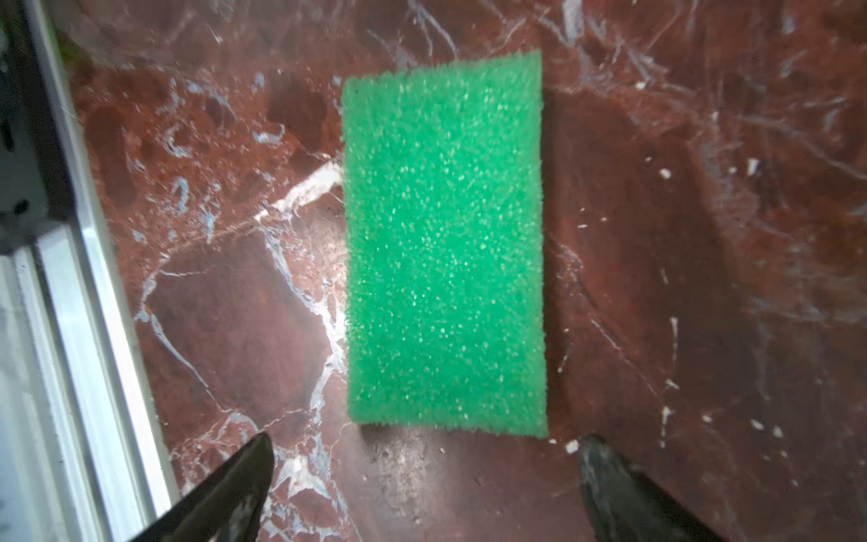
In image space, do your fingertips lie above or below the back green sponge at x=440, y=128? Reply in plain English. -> The fingertips appear below the back green sponge at x=440, y=128 in the picture.
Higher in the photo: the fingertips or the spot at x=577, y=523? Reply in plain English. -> The fingertips are higher in the photo.
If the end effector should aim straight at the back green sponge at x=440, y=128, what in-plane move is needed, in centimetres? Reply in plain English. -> Move 0.9 cm to the right and 8.1 cm up to align with the back green sponge.
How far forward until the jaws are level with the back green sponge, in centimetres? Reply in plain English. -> Approx. 6.9 cm.
